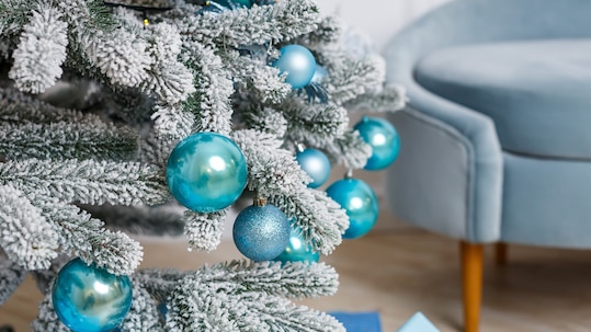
From the image, the width of the blue christmas bauble seen at x=206, y=172 is estimated at 7.9 cm.
From the lens, the flocked pine branch seen at x=86, y=181 is about 115.4 cm away.
The flocked pine branch seen at x=86, y=181 and the blue christmas bauble seen at x=206, y=172 are 13.4 cm apart.
The z-distance from the camera to the blue christmas bauble seen at x=206, y=172 is 110.9 cm.
